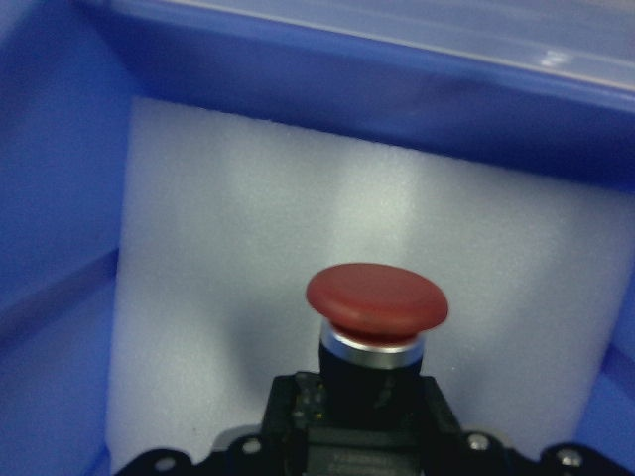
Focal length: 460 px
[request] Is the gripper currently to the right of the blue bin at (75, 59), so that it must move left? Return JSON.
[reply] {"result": true}
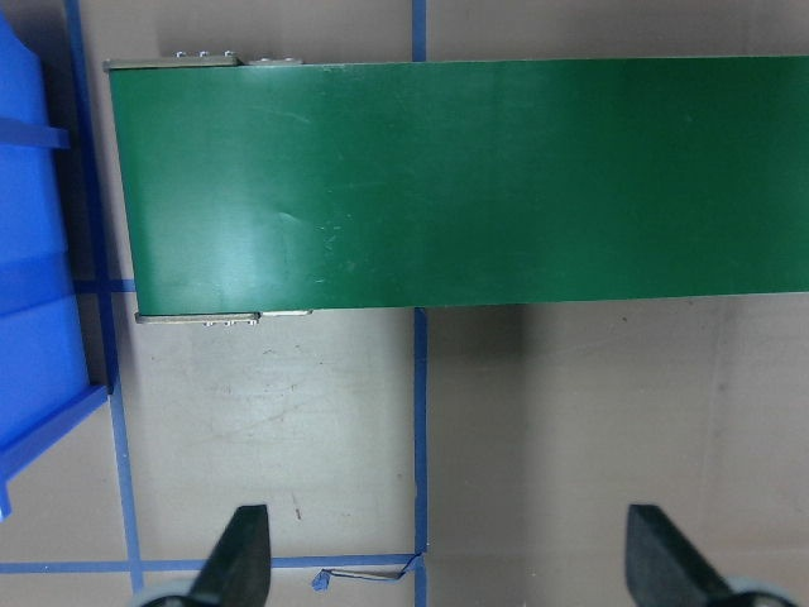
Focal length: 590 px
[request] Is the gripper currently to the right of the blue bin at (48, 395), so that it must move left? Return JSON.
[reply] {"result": true}
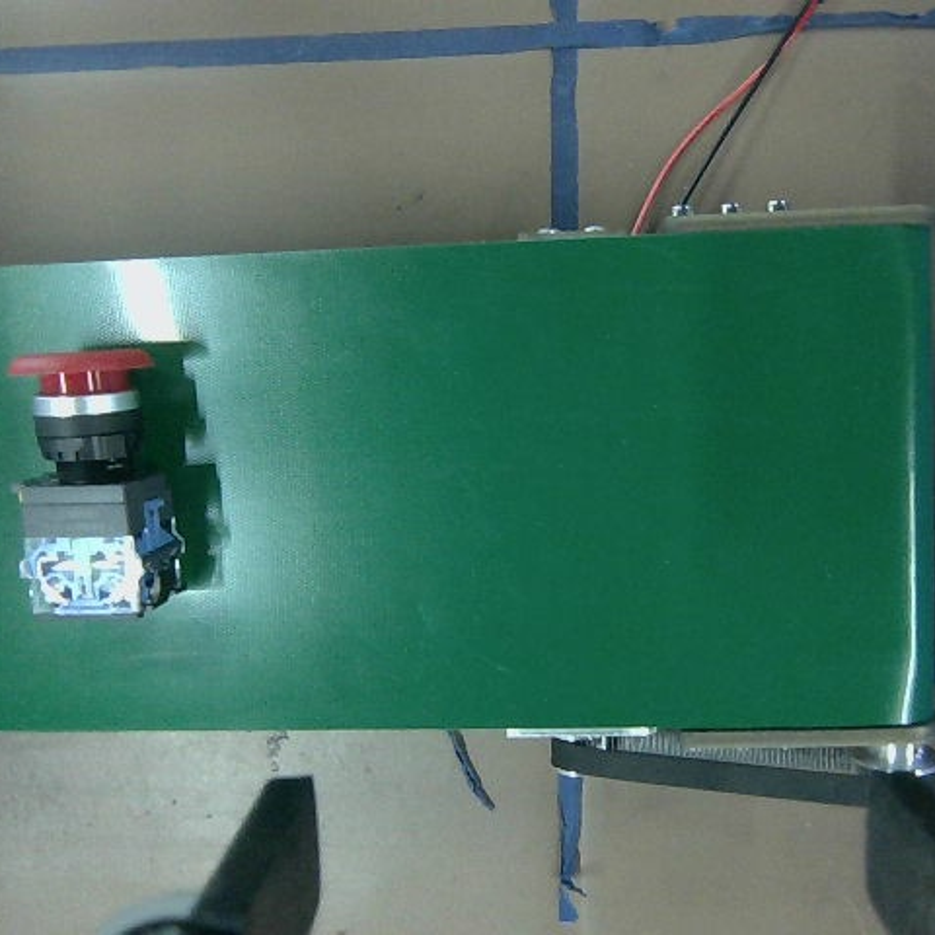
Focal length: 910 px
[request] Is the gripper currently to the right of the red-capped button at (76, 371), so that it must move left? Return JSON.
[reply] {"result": true}
